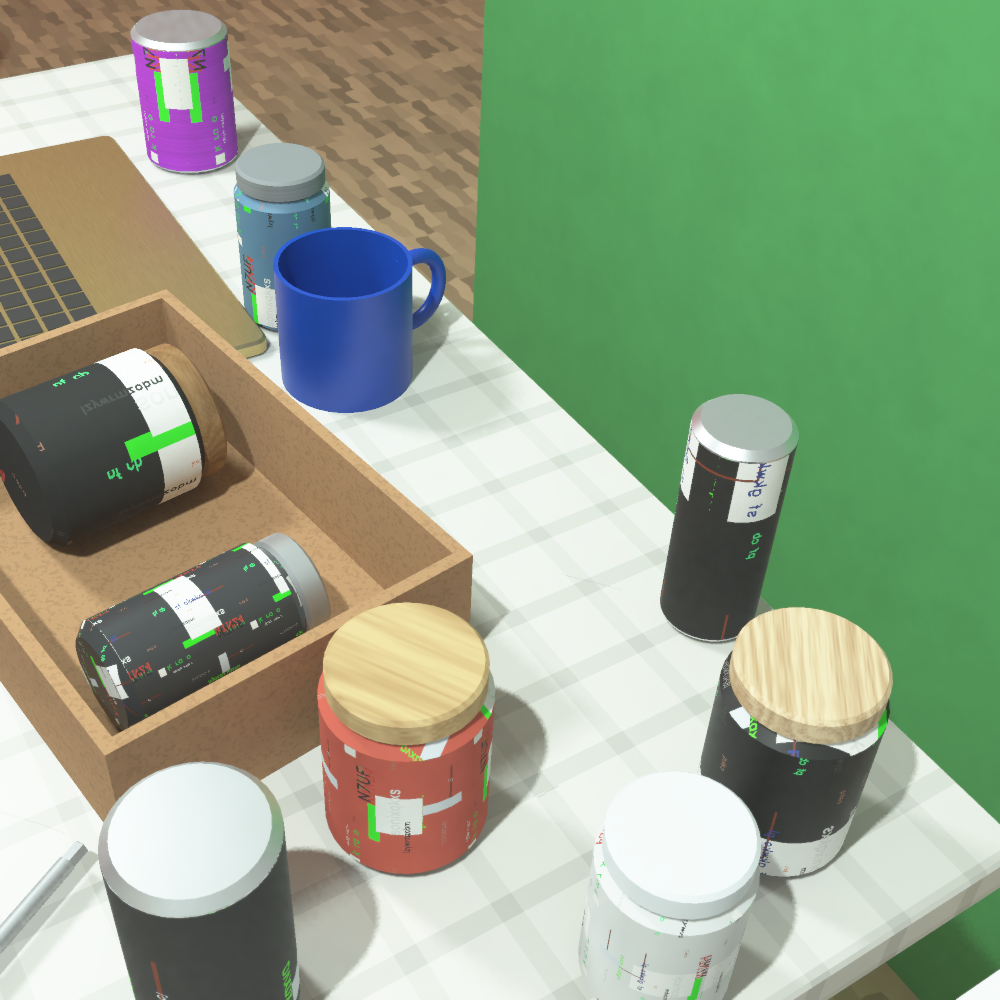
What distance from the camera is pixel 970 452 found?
1066mm

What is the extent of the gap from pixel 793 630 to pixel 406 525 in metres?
0.211

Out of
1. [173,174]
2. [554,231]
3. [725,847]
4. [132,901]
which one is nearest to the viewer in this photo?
[132,901]

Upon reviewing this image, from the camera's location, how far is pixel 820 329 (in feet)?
3.835

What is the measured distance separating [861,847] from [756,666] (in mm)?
131

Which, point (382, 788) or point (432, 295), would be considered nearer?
point (382, 788)

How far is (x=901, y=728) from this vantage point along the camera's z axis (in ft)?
4.113

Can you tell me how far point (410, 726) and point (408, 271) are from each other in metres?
0.378

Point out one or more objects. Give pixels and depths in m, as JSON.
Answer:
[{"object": "jar", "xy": [275, 215], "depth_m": 0.867}]

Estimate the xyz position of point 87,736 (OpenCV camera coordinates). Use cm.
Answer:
(-17.7, 10.1, 57.5)

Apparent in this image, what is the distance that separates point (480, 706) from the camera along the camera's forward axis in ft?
1.855

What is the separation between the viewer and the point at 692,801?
53.0cm

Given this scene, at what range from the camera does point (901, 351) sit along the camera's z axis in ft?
3.590

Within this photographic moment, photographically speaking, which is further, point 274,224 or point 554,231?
point 554,231

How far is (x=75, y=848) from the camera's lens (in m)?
0.597

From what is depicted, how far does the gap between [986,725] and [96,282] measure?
0.810 metres

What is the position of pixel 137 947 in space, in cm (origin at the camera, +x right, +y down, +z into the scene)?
(-13.1, 16.2, 48.5)

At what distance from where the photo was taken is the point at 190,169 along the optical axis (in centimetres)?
108.8
